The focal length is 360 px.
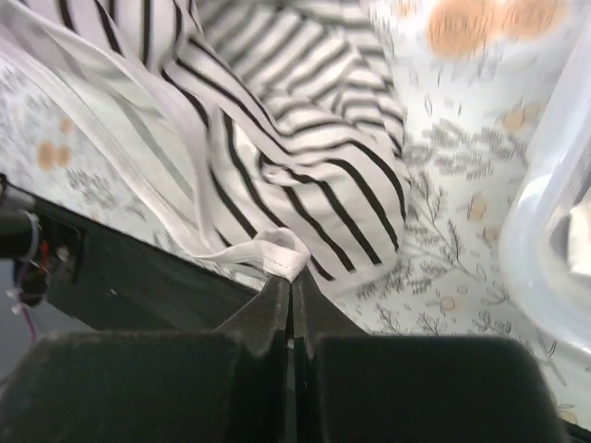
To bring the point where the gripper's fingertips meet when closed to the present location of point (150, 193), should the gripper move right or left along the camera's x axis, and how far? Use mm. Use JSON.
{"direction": "left", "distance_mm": 86}

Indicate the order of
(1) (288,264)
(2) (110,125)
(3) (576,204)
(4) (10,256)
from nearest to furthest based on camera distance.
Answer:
(1) (288,264)
(3) (576,204)
(2) (110,125)
(4) (10,256)

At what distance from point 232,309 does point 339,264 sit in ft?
0.452

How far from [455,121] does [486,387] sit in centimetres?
25.5

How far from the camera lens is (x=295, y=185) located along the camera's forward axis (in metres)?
0.236

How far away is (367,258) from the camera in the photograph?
0.821 ft

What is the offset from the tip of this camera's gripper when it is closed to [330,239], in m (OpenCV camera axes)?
(0.024, -0.010, 0.090)

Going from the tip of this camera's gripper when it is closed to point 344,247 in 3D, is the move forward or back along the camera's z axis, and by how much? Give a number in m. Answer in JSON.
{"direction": "forward", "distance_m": 0.094}

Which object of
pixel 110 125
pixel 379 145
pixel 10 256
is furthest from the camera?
pixel 10 256

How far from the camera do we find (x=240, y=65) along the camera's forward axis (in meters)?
0.300

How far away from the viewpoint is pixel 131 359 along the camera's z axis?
0.106ft

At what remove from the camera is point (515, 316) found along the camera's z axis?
0.770ft

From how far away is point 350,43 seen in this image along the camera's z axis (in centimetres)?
27.5

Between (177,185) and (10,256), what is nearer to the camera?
(177,185)

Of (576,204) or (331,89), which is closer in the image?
(576,204)

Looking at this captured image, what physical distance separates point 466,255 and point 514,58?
0.133m

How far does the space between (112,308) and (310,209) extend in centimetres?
30.7

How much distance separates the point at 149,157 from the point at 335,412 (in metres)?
0.214

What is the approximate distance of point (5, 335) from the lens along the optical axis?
1.729ft

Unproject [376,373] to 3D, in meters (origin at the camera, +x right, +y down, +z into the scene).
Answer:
(0.007, 0.013, 0.031)

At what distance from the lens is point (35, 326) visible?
0.490 m

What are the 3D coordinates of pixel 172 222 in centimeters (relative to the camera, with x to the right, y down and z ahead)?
(-7.2, -0.2, 21.2)

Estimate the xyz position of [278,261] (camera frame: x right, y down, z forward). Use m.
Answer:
(-0.006, 0.013, 0.135)

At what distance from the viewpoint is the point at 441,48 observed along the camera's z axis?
0.836 ft

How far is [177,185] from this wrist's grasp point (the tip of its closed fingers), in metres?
0.101

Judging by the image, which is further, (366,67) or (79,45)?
(366,67)

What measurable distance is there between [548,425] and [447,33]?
0.932 ft
